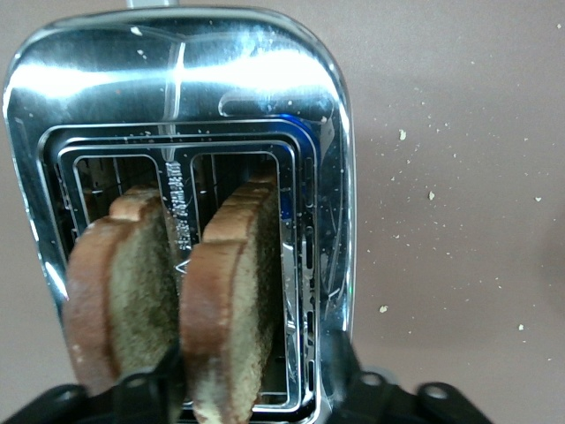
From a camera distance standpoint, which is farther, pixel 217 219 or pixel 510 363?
pixel 510 363

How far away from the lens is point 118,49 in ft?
0.422

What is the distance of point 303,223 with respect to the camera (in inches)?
5.86

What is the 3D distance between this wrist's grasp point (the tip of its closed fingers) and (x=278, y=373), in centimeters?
3.3

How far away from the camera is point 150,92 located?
0.433 feet

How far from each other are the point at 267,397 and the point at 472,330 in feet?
0.945

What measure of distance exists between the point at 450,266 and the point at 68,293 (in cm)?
33.7

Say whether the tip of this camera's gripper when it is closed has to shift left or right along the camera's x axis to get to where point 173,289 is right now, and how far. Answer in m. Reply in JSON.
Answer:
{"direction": "left", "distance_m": 0.046}

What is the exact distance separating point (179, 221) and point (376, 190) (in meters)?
0.223

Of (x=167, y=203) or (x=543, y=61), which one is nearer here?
(x=167, y=203)

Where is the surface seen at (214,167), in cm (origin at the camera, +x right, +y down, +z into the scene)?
(-3.4, -2.3, 16.6)

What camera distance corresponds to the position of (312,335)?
169 millimetres

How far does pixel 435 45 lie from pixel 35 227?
12.21 inches

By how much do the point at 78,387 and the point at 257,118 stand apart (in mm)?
111

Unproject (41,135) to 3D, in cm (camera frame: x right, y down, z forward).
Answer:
(-10.1, -3.3, 14.1)

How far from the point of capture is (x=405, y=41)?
284mm

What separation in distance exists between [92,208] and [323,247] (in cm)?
10.7

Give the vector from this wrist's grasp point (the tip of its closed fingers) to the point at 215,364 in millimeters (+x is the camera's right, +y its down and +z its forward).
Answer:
(-16, -7, -37)

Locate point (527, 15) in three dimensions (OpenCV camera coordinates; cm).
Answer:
(19.4, -16.1, 27.3)

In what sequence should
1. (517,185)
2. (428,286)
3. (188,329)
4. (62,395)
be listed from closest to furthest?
(62,395) → (188,329) → (517,185) → (428,286)

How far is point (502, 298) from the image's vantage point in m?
0.360

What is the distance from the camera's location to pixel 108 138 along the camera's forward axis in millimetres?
140

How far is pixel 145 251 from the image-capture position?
0.501 feet

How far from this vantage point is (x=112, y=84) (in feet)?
0.433

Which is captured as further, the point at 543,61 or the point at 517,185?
the point at 517,185

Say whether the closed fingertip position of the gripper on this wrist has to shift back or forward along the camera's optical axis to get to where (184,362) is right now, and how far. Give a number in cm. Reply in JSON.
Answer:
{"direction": "back", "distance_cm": 3.4}

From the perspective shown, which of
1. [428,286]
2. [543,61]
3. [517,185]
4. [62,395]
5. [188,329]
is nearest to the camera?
[62,395]
